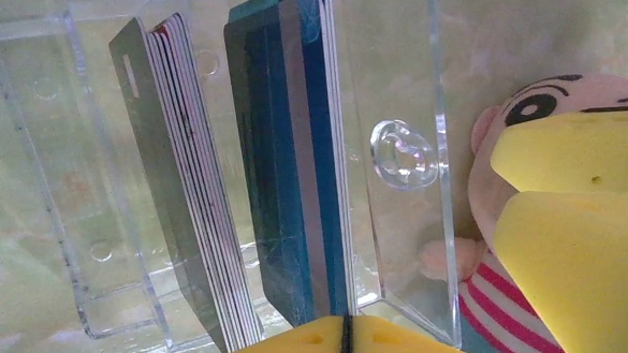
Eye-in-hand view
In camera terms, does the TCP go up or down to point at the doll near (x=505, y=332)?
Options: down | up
down

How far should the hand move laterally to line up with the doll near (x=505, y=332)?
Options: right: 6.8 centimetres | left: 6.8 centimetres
right: 6.8 centimetres

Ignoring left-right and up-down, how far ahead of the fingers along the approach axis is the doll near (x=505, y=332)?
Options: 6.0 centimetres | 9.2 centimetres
6.0 centimetres

